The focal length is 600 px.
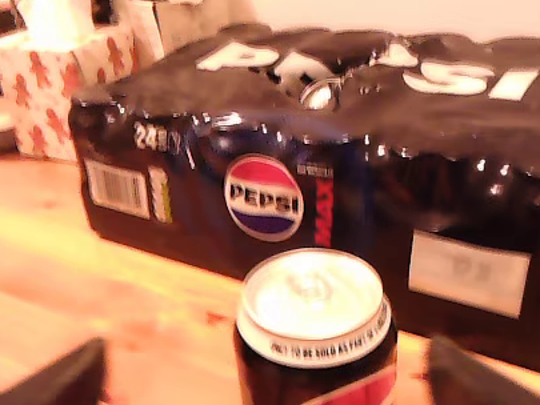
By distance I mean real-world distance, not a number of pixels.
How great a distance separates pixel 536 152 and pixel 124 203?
28.7cm

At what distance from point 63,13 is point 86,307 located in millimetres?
328

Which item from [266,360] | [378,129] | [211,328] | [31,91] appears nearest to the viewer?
[266,360]

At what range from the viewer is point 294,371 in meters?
0.209

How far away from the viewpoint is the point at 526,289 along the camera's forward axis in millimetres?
313

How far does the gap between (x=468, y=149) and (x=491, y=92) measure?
9.1cm

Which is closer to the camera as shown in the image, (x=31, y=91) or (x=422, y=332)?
(x=422, y=332)

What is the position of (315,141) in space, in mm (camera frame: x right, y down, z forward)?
(26, -35, 352)

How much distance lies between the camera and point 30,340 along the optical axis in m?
0.390

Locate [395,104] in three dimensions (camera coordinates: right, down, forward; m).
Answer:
(0.079, -0.061, 0.384)

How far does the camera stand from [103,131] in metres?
0.441

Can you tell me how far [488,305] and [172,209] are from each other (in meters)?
0.220

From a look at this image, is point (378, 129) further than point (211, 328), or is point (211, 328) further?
point (211, 328)

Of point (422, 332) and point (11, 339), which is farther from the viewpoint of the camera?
point (11, 339)

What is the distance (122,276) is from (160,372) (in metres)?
0.114

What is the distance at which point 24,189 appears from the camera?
1.952 ft

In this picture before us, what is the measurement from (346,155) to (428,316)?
10.6 centimetres

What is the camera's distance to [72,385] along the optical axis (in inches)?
4.29

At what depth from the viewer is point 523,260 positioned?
30.7 centimetres

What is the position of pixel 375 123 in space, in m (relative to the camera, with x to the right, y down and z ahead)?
(0.062, -0.047, 0.360)

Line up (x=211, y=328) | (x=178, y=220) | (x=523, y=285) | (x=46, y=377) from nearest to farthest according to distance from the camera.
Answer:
(x=46, y=377), (x=523, y=285), (x=211, y=328), (x=178, y=220)

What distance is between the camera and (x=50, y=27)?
0.606 m

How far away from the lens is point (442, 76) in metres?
0.420
